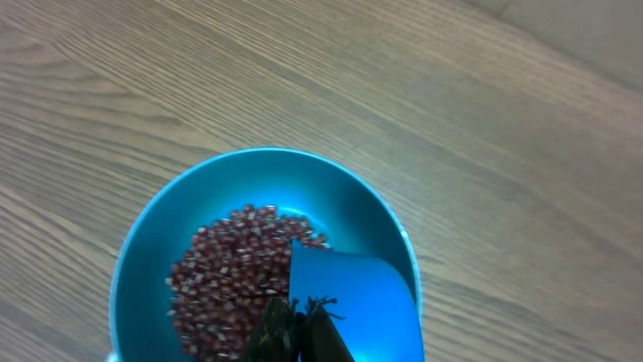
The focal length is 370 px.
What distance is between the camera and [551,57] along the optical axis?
15.01 inches

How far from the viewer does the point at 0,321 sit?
0.260 m

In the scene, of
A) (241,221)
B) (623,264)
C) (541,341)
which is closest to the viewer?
(241,221)

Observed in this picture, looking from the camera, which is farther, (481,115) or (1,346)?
(481,115)

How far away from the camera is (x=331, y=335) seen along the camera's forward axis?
0.238ft

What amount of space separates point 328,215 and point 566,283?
22.8 centimetres

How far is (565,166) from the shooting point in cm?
35.3

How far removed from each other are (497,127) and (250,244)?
0.842 ft

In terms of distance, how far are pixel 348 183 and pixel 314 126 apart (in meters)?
0.121

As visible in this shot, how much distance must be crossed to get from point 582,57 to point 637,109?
74 mm

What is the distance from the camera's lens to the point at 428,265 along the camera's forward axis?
31.4cm

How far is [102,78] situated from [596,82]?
18.62 inches

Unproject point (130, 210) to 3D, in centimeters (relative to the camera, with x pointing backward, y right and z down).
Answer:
(-29.1, -15.6, 2.4)

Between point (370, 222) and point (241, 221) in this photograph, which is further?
point (241, 221)

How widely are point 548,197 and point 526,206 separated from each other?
0.078ft

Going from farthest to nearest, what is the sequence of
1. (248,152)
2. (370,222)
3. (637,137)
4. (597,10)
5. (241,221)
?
(597,10)
(637,137)
(241,221)
(370,222)
(248,152)

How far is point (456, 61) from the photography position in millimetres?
365

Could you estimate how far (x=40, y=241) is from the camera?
276mm

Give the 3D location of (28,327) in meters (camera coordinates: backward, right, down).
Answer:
(-0.261, -0.220, 0.110)

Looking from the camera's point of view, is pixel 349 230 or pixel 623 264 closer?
pixel 349 230

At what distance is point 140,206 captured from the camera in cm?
29.3

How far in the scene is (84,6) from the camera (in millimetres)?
328

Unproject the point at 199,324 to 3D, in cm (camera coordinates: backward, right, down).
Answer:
(-22.6, -7.7, 9.1)
